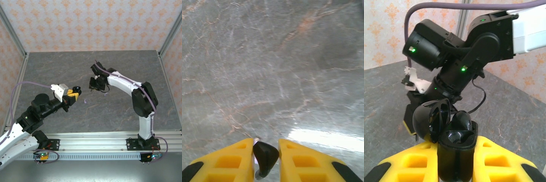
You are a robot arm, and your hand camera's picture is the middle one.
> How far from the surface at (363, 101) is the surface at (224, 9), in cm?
~16.9 centimetres
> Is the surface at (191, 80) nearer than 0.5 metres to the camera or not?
Yes
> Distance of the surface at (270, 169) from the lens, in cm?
Around 9.0 centimetres.
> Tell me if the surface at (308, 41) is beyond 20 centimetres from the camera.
No
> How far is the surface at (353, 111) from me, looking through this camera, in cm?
Somewhere near 13.8 centimetres.
